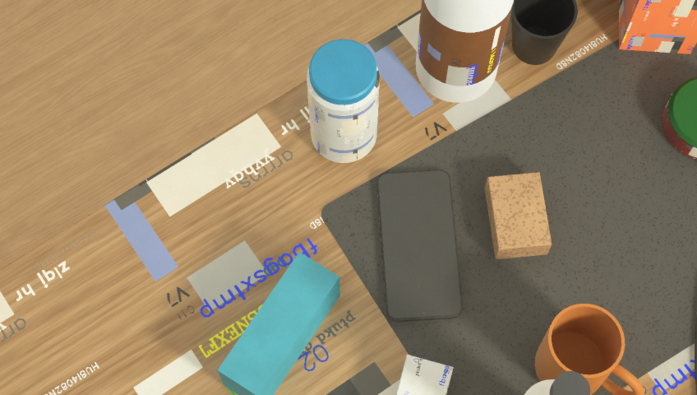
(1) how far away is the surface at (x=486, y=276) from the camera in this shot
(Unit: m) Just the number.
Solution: 1.29
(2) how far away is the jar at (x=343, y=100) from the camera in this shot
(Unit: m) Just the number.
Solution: 1.20
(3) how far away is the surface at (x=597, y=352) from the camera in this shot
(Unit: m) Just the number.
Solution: 1.26
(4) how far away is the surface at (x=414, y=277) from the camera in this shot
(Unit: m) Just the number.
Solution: 1.29
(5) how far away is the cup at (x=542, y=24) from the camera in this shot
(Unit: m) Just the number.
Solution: 1.39
